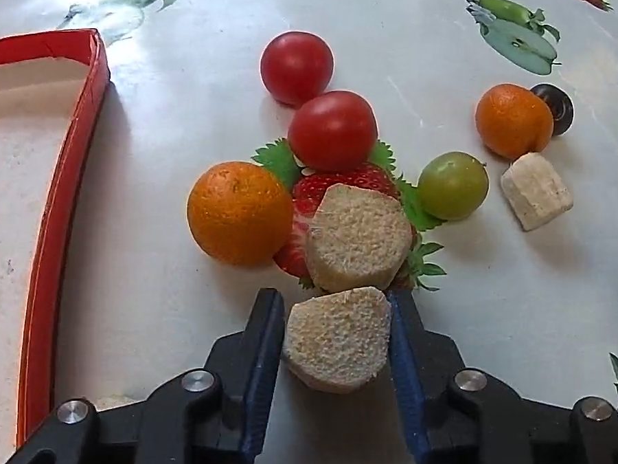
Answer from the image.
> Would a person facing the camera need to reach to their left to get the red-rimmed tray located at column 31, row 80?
no
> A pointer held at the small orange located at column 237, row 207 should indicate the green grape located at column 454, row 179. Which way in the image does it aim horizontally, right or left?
right
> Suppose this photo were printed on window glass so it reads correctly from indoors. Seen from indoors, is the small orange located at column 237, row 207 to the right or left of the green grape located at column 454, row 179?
left
